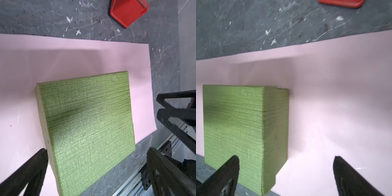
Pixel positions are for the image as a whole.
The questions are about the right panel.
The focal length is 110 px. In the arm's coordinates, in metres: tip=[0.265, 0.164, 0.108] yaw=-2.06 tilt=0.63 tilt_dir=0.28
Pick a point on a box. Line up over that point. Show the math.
Box: at (238, 125)
Where the gripper would land: (312, 128)
Offset right in the image ≈ -0.082 m
Offset up in the image ≈ 0.014 m
Image right, in the arm's axes = (cos(yaw), sin(yaw)) = (cos(-2.06), sin(-2.06)) = (-0.470, -0.883)
Image up, in the arm's axes = (-sin(yaw), cos(yaw)) = (0.883, -0.470)
Move = offset right · image right + offset up · image up = -0.082 · (-0.470, -0.883) + 0.014 · (0.883, -0.470) = (0.051, 0.066) m
Goal = tip + move = (0.265, 0.164) + (0.051, 0.066) = (0.316, 0.230) m
Distance to move = √(0.051² + 0.066²) = 0.083 m
Lined up before moving (within 0.02 m)? 0.083 ≥ 0.02, so no
